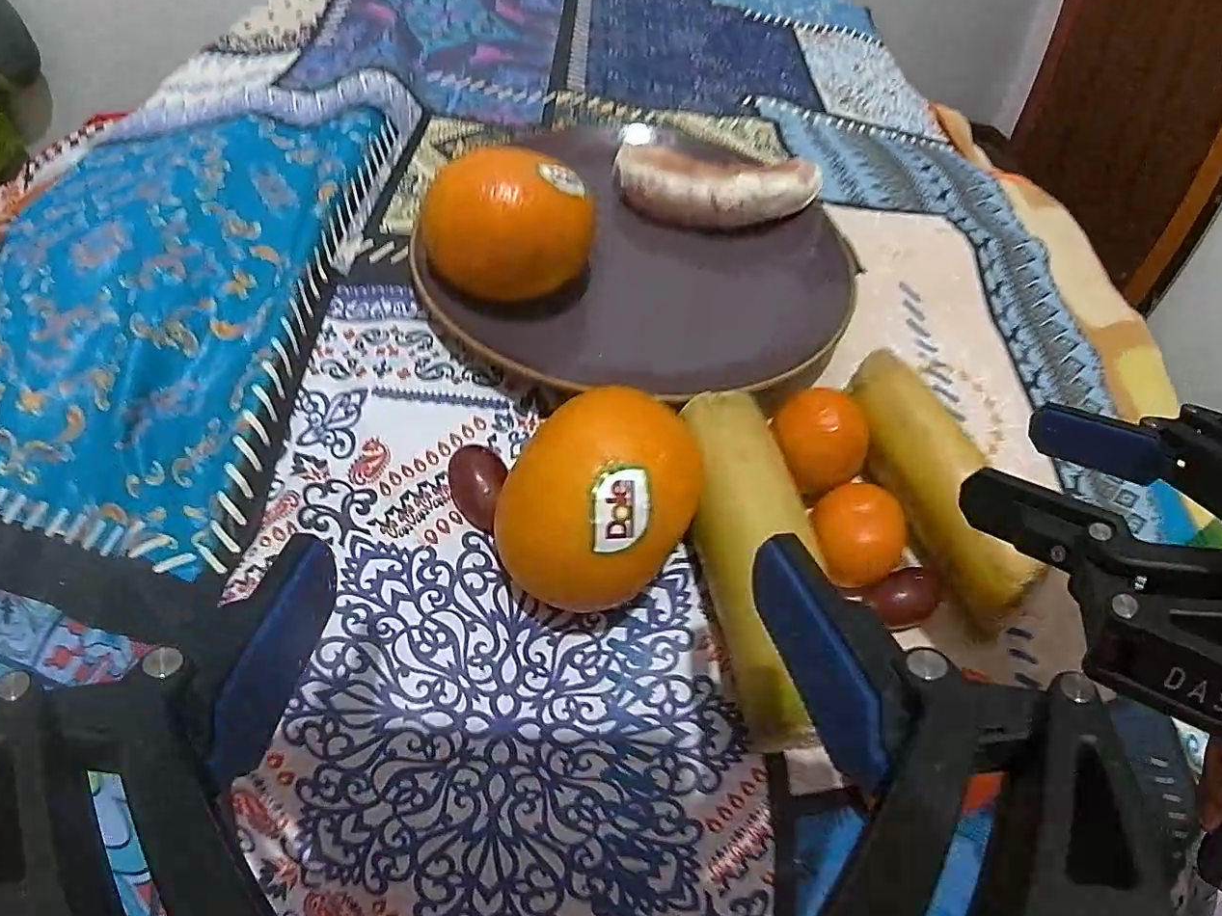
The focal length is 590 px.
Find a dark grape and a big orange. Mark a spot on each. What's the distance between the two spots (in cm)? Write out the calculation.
Dark grape: at (475, 483), depth: about 18.1 cm
Big orange: at (599, 498), depth: about 13.1 cm
Offset across the image: about 3.4 cm
Depth offset = 18.1 - 13.1 = 5.0 cm
Distance = sqrt(offset across the image^2 + depth offset^2) = sqrt(3.4^2 + 5.0^2) = 6.0 cm
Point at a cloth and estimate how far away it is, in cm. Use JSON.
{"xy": [488, 743], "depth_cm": 13.8}
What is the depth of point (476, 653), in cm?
15.4
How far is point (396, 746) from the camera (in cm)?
13.4
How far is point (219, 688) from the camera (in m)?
0.064
